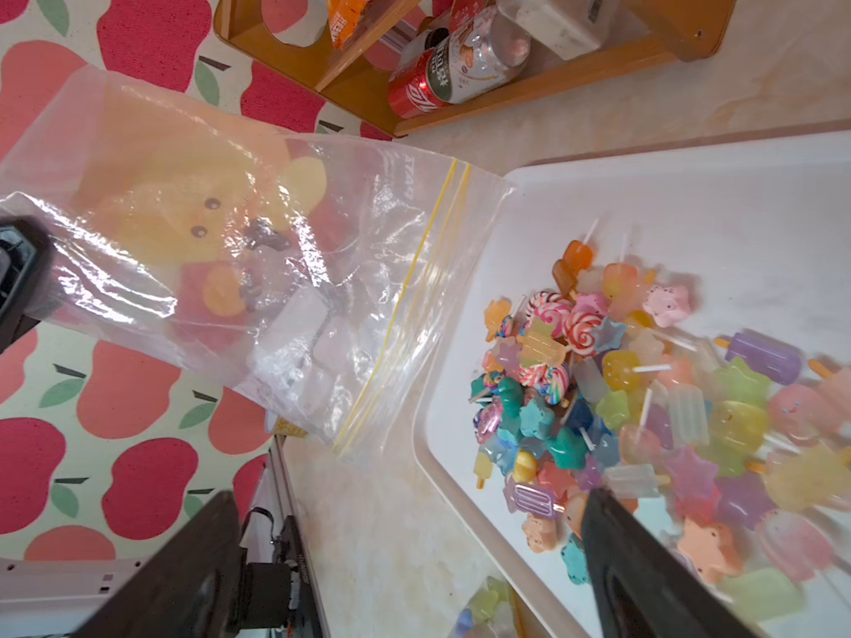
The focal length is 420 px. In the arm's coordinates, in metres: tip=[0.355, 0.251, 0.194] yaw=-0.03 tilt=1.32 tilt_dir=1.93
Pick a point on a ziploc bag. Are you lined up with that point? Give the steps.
Ziploc bag: pixel (205, 191)
Spot straight below the gripper: (761, 566)
Gap right in the picture ≈ -0.065 m
Gap up in the picture ≈ 0.120 m
Picture right, in the arm's axes = (cos(yaw), sin(yaw)) = (cos(-0.03), sin(-0.03)) = (1.000, -0.030)
Picture up, in the arm's axes = (-sin(yaw), cos(yaw)) = (0.030, 1.000)
Move = gap right × picture right + gap up × picture up = -0.065 × (1.000, -0.030) + 0.120 × (0.030, 1.000) = (-0.061, 0.122) m
Goal = tip + move = (0.355, 0.251) + (-0.061, 0.122) = (0.294, 0.373) m
Length of the move = √((-0.061)² + 0.122²) = 0.136 m
Lined up (within 0.02 m)? 0.136 ≥ 0.02, so no
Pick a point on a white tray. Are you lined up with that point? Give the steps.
White tray: pixel (838, 235)
Spot straight below the gripper: (761, 566)
Gap right in the picture ≈ 0.081 m
Gap up in the picture ≈ 0.110 m
Picture right, in the arm's axes = (cos(yaw), sin(yaw)) = (cos(-0.03), sin(-0.03)) = (1.000, -0.030)
Picture up, in the arm's axes = (-sin(yaw), cos(yaw)) = (0.030, 1.000)
Move = gap right × picture right + gap up × picture up = 0.081 × (1.000, -0.030) + 0.110 × (0.030, 1.000) = (0.084, 0.108) m
Goal = tip + move = (0.355, 0.251) + (0.084, 0.108) = (0.439, 0.359) m
Length of the move = √(0.084² + 0.108²) = 0.137 m
Lined up (within 0.02 m)? 0.137 ≥ 0.02, so no
